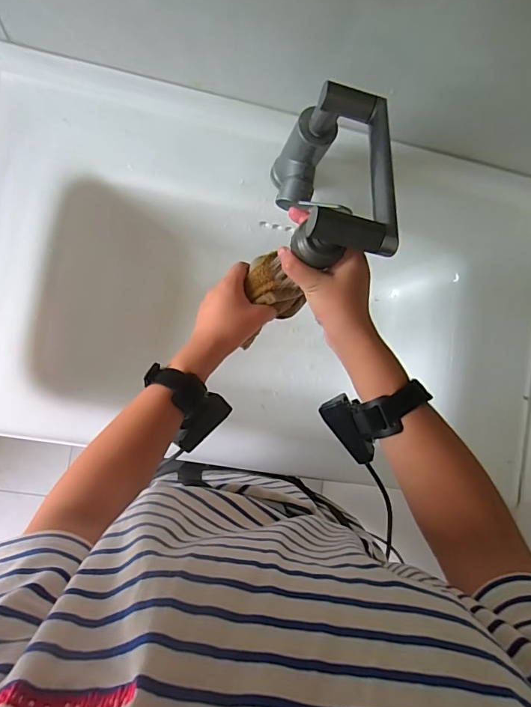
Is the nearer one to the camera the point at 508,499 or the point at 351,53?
the point at 351,53

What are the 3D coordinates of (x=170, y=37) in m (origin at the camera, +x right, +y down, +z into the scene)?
(-0.109, -0.351, 0.506)

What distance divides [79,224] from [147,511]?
422 millimetres

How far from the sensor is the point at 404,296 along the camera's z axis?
0.73 meters

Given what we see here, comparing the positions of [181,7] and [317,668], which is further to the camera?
[181,7]

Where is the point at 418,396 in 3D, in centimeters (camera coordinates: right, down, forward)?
(13.6, 4.1, 40.8)

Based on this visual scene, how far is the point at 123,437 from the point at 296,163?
1.274ft

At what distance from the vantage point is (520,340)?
2.211ft

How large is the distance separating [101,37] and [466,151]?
50.7 cm

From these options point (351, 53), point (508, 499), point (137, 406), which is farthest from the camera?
point (508, 499)

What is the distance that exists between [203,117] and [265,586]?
0.58 meters

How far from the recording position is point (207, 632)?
0.643 ft

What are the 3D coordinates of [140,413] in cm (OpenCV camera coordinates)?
(-11.6, 5.6, 39.4)

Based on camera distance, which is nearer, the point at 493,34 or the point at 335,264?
the point at 335,264

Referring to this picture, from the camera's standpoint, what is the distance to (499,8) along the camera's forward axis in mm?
493

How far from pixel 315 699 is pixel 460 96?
0.66 meters

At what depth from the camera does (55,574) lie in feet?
0.84

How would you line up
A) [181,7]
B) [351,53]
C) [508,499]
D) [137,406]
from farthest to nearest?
[508,499]
[351,53]
[181,7]
[137,406]

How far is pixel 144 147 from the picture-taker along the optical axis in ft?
1.96

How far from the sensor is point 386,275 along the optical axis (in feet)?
2.46

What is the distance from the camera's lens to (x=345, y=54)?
1.814 ft

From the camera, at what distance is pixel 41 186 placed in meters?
0.55

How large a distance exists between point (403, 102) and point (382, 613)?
59.0 centimetres
